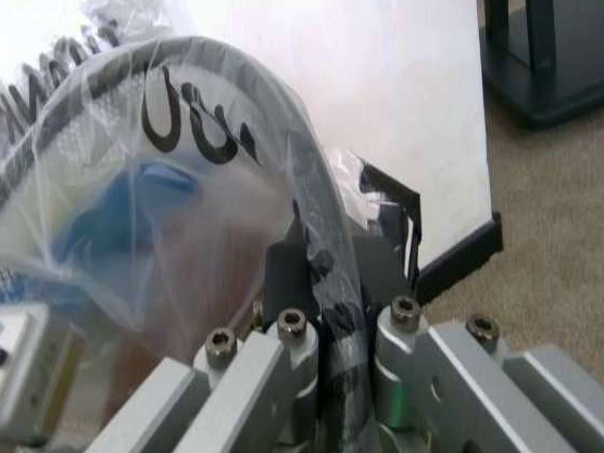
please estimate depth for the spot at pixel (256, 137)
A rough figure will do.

around 11 cm

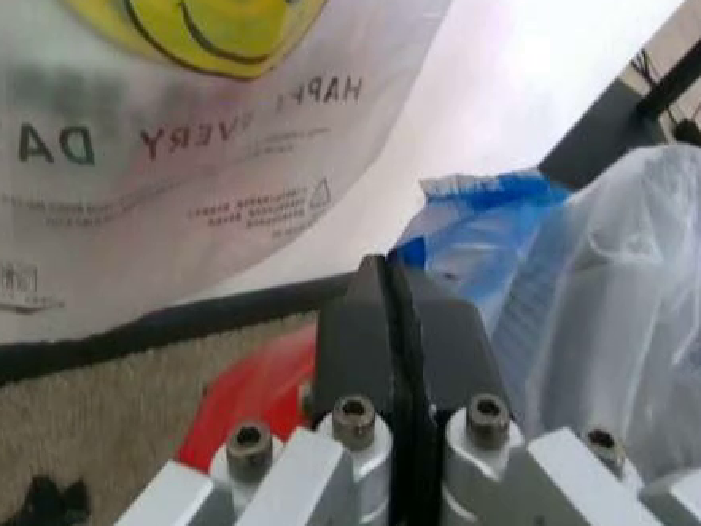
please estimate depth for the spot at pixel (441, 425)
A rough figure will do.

around 10 cm

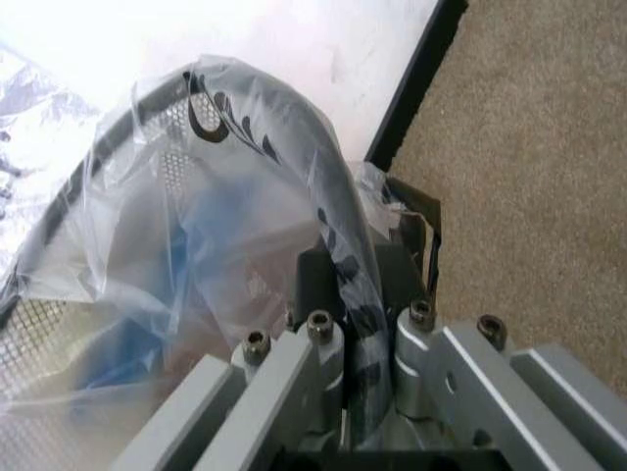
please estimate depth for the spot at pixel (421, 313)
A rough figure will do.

around 9 cm

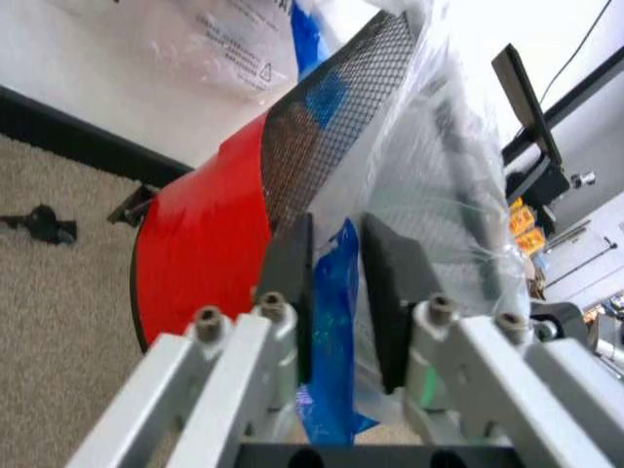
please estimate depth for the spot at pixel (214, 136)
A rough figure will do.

around 49 cm

